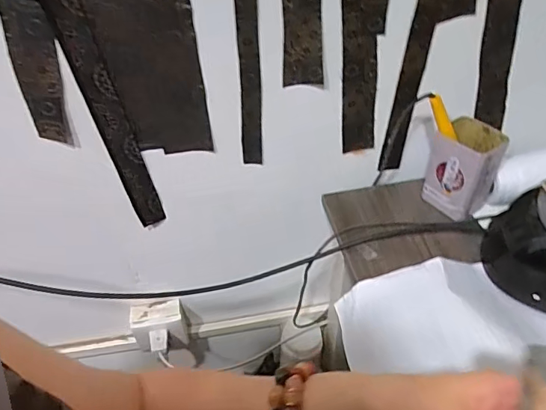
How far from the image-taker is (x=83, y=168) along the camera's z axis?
63.2 cm

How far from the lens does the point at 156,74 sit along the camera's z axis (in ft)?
1.79

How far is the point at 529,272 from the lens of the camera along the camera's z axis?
0.57m

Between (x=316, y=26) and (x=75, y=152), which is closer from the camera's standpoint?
(x=316, y=26)

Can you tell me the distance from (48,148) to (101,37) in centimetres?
17.0

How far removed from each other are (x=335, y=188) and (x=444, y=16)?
0.26m

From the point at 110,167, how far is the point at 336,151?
0.31m

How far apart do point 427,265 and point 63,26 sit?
0.48m

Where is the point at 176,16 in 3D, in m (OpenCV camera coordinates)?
(-0.102, -0.200, 0.512)

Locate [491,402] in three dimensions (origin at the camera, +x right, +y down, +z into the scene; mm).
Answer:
(134, 121, 296)

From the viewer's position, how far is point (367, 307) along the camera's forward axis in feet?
1.88

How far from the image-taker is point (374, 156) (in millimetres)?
685

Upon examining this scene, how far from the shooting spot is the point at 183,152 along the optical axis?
0.64 metres

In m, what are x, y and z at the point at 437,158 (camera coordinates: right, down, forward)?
(0.213, -0.060, 0.625)

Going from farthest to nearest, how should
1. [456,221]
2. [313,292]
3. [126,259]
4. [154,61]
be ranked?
1. [313,292]
2. [126,259]
3. [456,221]
4. [154,61]

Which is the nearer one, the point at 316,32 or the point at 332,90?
the point at 316,32

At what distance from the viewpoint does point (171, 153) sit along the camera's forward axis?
0.64 meters

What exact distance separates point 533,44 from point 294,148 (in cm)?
32.9

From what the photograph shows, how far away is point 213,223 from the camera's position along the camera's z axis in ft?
2.34

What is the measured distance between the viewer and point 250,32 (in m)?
0.53

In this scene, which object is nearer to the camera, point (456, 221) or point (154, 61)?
point (154, 61)

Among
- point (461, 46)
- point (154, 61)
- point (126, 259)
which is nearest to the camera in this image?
point (154, 61)

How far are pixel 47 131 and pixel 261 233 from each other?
320 mm
